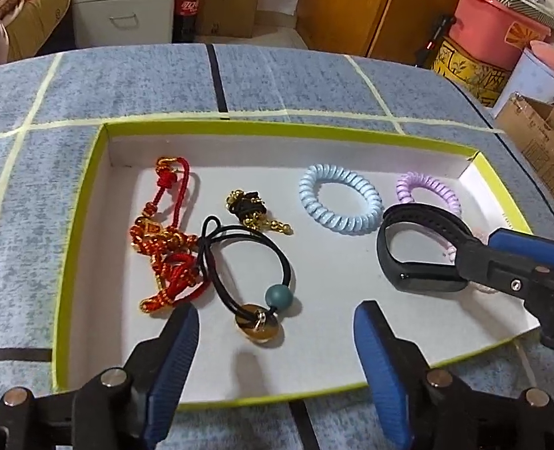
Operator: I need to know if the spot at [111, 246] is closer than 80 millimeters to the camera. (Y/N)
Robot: N
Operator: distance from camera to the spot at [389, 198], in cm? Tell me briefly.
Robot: In camera coordinates, the spot at [389, 198] has a depth of 23.3 centimeters.
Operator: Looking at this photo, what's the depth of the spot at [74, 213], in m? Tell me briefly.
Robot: From where the picture was taken, the spot at [74, 213] is about 0.139 meters away.
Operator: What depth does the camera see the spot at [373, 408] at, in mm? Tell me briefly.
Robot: The depth of the spot at [373, 408] is 146 millimeters.
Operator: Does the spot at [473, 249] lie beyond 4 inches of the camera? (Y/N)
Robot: Y
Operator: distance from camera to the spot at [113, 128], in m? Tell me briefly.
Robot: Along the camera's viewing axis, the spot at [113, 128] is 0.183 meters out.
